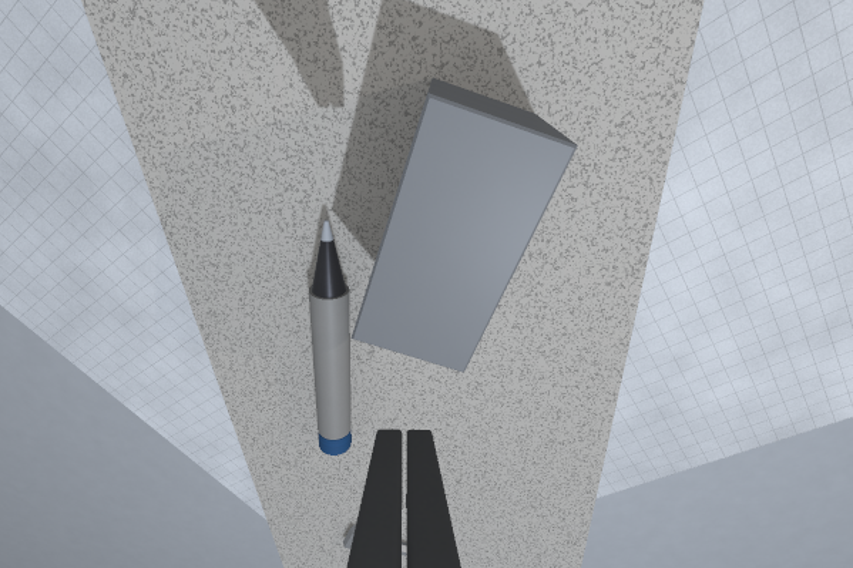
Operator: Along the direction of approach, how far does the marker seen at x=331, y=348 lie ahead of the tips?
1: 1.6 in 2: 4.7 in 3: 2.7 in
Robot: 2
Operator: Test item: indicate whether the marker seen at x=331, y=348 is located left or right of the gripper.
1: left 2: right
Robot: 1
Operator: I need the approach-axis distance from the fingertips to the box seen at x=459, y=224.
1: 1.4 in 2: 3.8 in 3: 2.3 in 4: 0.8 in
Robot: 3
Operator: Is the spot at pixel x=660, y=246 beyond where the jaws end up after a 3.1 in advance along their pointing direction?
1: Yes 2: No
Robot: 1
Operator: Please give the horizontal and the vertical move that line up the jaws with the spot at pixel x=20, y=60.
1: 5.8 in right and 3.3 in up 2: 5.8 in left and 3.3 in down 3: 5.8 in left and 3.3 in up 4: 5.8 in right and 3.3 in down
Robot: 3
